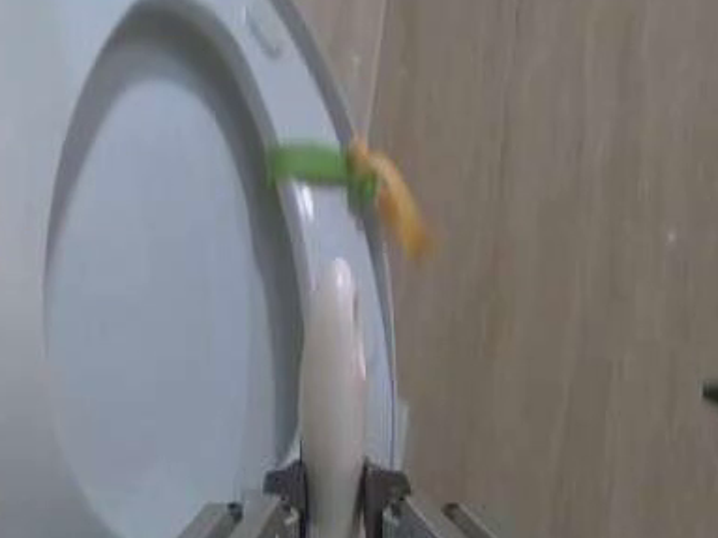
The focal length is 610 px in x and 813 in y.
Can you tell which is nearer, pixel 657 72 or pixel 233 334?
pixel 233 334

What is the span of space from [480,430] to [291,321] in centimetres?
40.6

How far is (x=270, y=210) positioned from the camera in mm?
495

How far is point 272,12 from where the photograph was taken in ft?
1.791

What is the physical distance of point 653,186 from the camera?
717mm

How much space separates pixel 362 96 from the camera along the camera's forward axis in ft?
3.417

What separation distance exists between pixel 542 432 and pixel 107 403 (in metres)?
0.527

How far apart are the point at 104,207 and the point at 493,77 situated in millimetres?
632

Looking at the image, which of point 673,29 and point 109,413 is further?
point 673,29

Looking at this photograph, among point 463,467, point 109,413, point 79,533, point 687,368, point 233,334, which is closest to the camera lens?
point 79,533

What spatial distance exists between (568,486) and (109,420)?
0.527m

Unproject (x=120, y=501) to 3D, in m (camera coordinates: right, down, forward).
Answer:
(-0.156, 0.113, 0.379)

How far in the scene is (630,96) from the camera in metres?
0.758

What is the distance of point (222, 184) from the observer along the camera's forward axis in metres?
0.492

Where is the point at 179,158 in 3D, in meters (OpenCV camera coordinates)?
(-0.144, -0.065, 0.472)

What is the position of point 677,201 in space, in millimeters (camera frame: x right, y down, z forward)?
(347, -55, 696)

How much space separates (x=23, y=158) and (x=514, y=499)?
615 millimetres

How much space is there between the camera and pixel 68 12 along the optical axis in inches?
15.89

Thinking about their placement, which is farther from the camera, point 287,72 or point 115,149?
point 287,72

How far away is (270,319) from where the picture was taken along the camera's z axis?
47.7cm

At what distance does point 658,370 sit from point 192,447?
1.651ft

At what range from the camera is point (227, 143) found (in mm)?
503

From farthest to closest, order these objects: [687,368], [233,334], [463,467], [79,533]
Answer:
[463,467] > [687,368] > [233,334] > [79,533]
